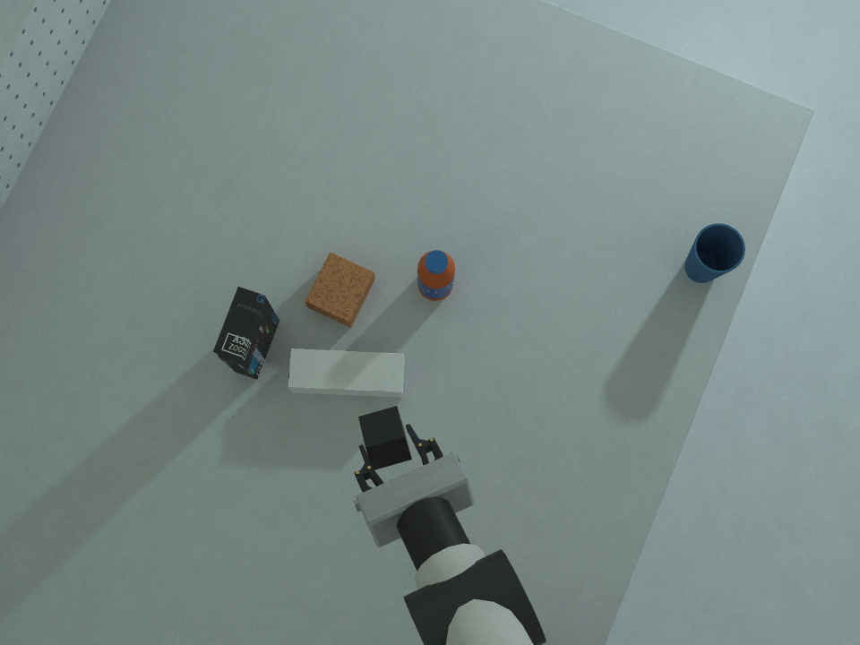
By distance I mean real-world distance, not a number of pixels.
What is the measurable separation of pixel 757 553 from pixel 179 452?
136.5 cm

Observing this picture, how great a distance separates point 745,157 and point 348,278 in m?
0.611

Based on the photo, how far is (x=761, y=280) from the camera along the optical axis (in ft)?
8.522

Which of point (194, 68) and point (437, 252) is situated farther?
point (194, 68)

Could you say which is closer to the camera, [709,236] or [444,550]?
[444,550]

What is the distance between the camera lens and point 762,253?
102.73 inches

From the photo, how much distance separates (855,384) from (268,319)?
4.896 ft

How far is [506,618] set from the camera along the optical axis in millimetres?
1195

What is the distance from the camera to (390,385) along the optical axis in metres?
1.614

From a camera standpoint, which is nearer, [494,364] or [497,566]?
[497,566]

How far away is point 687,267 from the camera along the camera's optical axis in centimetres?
168.0

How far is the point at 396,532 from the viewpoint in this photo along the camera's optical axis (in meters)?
1.373

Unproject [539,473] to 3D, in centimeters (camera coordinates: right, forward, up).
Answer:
(15.3, 164.8, -21.0)

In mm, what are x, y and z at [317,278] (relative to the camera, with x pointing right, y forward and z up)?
(-157, 1654, 62)

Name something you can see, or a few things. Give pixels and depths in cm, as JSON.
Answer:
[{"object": "cube", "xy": [384, 437], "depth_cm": 142.1}, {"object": "bottle", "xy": [435, 275], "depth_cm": 158.4}]

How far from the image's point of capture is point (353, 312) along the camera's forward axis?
5.396 feet

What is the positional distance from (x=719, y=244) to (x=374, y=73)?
56.3cm

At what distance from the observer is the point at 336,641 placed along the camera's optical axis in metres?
1.602
